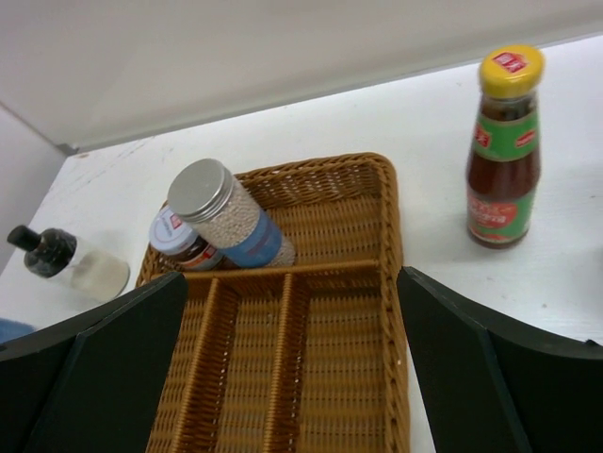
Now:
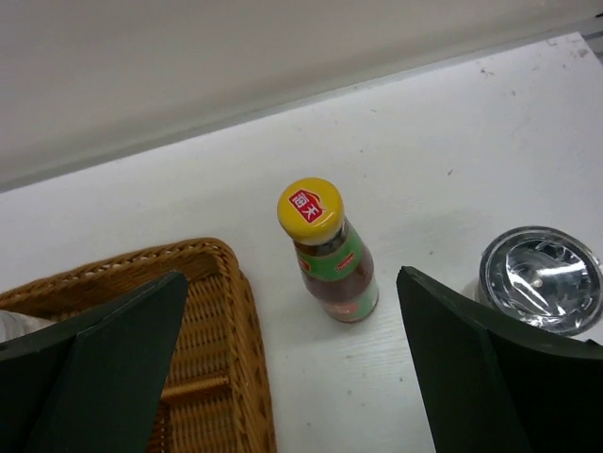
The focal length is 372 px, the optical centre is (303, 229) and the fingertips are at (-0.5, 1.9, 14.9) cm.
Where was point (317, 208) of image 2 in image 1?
[521, 62]
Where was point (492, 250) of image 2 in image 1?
out of view
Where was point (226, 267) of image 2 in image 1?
[386, 175]
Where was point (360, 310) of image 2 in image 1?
[514, 224]
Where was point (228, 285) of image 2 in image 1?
[386, 190]
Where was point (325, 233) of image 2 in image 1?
[520, 88]
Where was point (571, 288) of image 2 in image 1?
out of view
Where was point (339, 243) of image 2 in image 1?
[525, 112]
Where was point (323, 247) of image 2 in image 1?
[511, 113]
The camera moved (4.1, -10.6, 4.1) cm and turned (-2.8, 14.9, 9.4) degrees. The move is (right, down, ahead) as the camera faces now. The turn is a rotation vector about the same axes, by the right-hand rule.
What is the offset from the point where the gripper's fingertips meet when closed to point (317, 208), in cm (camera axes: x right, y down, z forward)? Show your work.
In image 1: (521, 62)
Lens distortion: small
With the camera's turn undone = (521, 62) rotated by (2.8, -14.9, -9.4) degrees = (382, 34)
Shift in y = 34 - 208 = -174 px
Pixels from centre = 34 - 229 = -195 px
Depth = (focal length * move down - pixels from centre * move ahead) / shift = (372 * (-10.6) - (-195) * 4.1) / (-174) = (-3943.2 - (-799.5)) / (-174) = -3143.7 / (-174) = 18.1 cm
Right of the camera = (x - centre x) * depth / focal length = (317 - 303) * 18.1 / 372 = 0.7 cm
Down from the camera = (y - centre y) * depth / focal length = (208 - 229) * 18.1 / 372 = -1.0 cm
Offset = (right, down, depth) - fingertips = (0.7, -1.0, 18.1) - (-0.5, 1.9, 14.9) = (1.2, -2.9, 3.2) cm
Between the fingers? no
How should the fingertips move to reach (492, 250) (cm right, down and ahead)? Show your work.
In image 1: out of view, so can't triangulate
Depth: about 21.0 cm
Right of the camera = (x - centre x) * depth / focal length = (492 - 303) * 21.0 / 372 = 10.7 cm
Down from the camera = (y - centre y) * depth / focal length = (250 - 229) * 21.0 / 372 = 1.2 cm
Offset = (right, down, depth) - fingertips = (10.7, 1.2, 21.0) - (-0.5, 1.9, 14.9) = (11.2, -0.7, 6.1) cm
Between the fingers? no
